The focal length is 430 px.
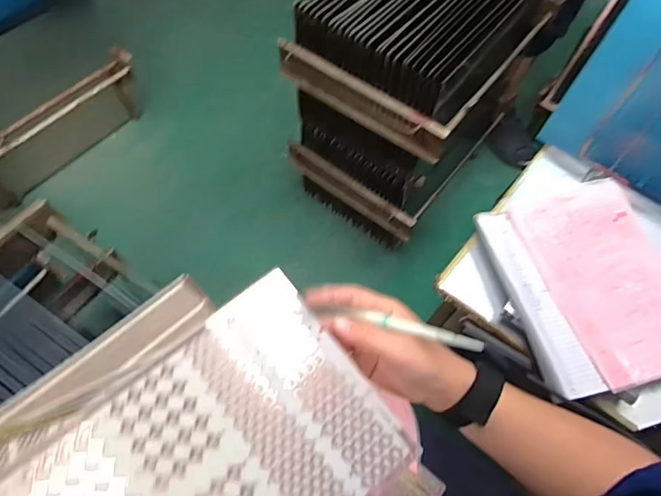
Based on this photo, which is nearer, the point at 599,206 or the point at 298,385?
the point at 298,385

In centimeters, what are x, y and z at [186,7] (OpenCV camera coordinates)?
(-61.4, -101.8, 181.5)

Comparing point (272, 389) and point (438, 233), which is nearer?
point (272, 389)

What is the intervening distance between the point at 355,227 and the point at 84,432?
3.324 ft

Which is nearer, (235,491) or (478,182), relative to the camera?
(235,491)

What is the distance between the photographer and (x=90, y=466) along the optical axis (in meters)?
0.304

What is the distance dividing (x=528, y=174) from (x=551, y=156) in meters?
0.070

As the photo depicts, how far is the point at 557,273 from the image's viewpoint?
64.4 cm

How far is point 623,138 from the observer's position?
0.735 meters

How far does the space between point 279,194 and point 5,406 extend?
900 mm

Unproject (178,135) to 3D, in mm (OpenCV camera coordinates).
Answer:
(-497, -365, 1395)

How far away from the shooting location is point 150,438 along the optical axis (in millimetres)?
316

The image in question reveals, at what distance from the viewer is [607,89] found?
2.347 feet

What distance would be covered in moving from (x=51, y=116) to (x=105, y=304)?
641 millimetres

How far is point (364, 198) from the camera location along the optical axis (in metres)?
1.113

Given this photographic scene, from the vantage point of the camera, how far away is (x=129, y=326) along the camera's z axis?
644 millimetres

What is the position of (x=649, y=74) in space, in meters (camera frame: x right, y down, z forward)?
(0.504, -0.274, 0.674)

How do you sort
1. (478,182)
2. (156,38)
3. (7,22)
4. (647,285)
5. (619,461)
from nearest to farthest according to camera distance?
1. (619,461)
2. (647,285)
3. (7,22)
4. (478,182)
5. (156,38)

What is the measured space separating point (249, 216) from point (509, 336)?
0.910 m

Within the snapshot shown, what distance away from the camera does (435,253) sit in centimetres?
123.6

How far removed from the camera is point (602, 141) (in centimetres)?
75.6

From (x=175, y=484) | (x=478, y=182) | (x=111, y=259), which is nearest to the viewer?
(x=175, y=484)

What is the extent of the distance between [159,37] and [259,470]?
1914 mm
